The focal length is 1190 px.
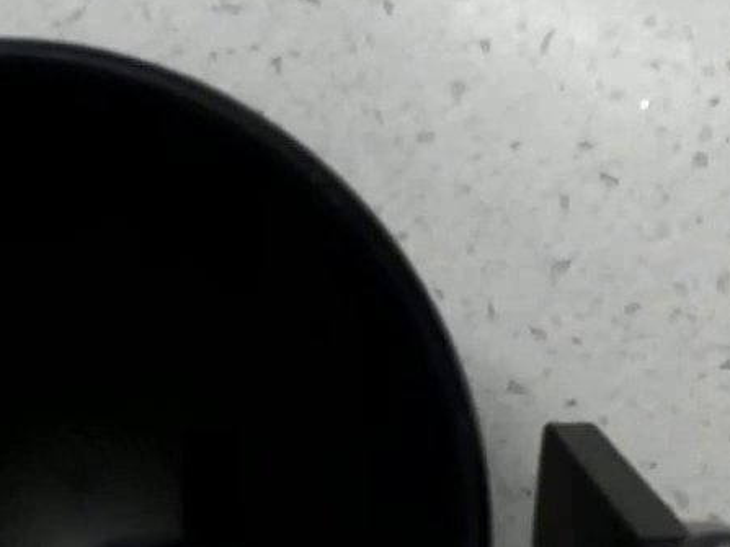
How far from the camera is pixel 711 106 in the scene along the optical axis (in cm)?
21.0

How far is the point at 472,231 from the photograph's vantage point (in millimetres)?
208

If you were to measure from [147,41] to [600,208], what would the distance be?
81 millimetres

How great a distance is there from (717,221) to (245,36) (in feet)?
0.276

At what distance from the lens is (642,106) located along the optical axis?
0.688 ft

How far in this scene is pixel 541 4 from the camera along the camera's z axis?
20.9 cm

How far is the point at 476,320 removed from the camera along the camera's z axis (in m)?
0.207

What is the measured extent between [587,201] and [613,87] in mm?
19

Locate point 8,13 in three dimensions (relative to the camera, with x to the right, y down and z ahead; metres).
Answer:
(-0.062, -0.045, 0.203)

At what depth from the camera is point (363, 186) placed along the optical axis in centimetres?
20.7

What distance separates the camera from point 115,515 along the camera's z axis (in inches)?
7.90

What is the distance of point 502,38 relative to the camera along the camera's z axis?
20.8 centimetres

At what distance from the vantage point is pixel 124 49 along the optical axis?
0.670 ft

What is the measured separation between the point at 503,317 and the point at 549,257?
0.013 metres

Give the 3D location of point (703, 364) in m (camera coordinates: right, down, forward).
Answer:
(0.055, 0.016, 0.210)

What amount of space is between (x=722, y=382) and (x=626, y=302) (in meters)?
0.021

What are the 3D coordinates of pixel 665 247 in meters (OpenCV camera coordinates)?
(0.049, -0.004, 0.210)
